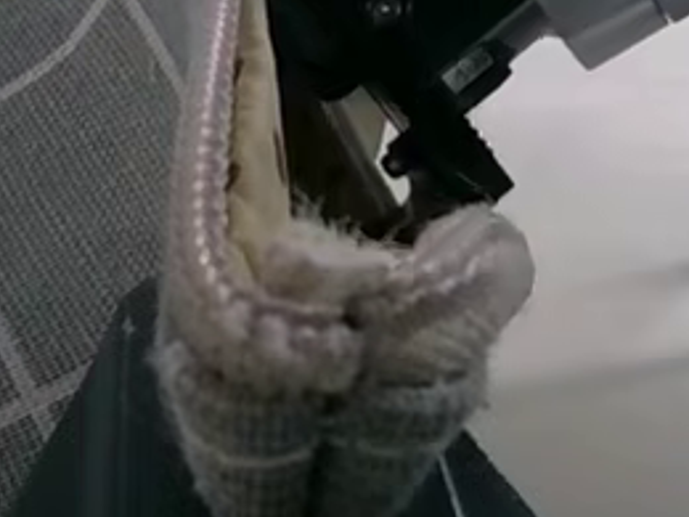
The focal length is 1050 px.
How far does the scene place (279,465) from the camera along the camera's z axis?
5.9cm

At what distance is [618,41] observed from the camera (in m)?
0.137

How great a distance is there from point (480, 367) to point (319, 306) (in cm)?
1.0

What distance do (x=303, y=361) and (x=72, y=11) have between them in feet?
0.257

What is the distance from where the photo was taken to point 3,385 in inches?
3.76

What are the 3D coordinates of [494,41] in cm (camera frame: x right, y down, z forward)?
(2.0, -3.0, 14.5)

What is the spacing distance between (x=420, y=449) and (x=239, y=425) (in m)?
0.011

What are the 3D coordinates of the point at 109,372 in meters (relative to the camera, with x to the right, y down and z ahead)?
(-0.016, 0.008, 0.071)

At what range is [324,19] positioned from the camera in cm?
14.4

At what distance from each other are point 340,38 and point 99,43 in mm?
40

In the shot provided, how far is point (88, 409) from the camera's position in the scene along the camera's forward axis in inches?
2.67

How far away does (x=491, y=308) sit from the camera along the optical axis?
63mm

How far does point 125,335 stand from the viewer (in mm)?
73

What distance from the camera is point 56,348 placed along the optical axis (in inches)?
3.79

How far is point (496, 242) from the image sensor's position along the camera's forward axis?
2.57 inches

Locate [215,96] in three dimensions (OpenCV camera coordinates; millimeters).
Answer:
(-9, -12, 74)

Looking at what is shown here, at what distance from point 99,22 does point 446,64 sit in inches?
2.00
